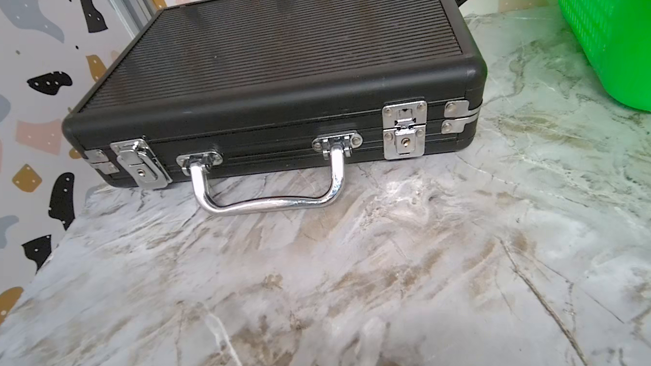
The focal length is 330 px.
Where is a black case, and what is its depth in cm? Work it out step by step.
Location: (245, 74)
Opposite edges: (62, 125), (475, 46)
Apparent size = √((475 - 62)² + (125 - 46)²) = 420 px
Actual size ≈ 28.6 cm
Distance from the camera = focal length · actual size / apparent size = 330 · 28.6 / 420 = 22.5 cm
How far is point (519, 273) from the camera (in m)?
0.178
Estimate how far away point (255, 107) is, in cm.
21.3
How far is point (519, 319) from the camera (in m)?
0.164
